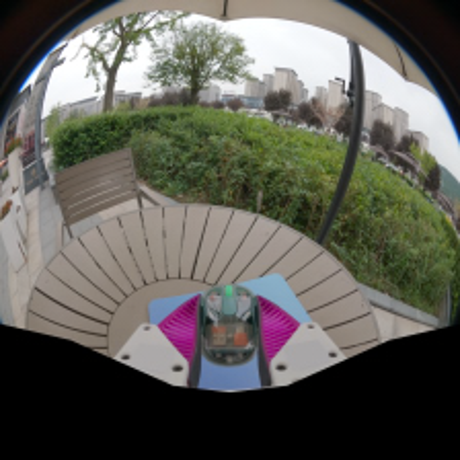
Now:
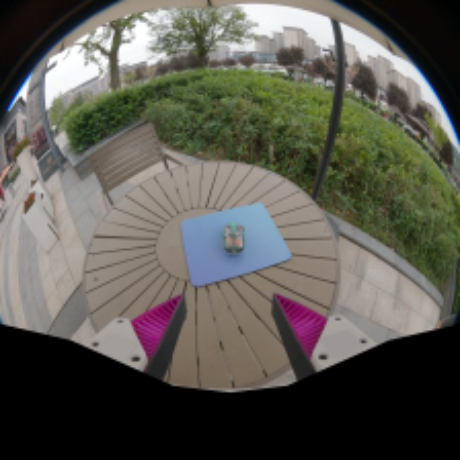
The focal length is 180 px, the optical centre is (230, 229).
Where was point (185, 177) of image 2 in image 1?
[161, 224]
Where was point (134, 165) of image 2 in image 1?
[102, 197]
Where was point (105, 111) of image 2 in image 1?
[91, 133]
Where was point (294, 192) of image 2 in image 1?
[318, 253]
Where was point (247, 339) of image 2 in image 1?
out of view
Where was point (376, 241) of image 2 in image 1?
[371, 289]
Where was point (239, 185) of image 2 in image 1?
[241, 243]
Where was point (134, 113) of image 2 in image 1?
[118, 143]
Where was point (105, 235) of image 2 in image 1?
[47, 291]
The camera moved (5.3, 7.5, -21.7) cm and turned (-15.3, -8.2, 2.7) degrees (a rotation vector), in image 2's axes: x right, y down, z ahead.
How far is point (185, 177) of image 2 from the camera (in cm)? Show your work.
Same point in image 1: (161, 224)
Lens distortion: small
With the camera's turn undone = (161, 224) rotated by (15.3, 8.2, -2.7) degrees = (186, 178)
Disparity in x = 186 - 185 = 1 px, too small to triangulate
Depth ≈ 67.0 cm
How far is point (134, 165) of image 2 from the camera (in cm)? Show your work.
Same point in image 1: (102, 197)
Lens distortion: too large to triangulate
Depth ≈ 98.6 cm
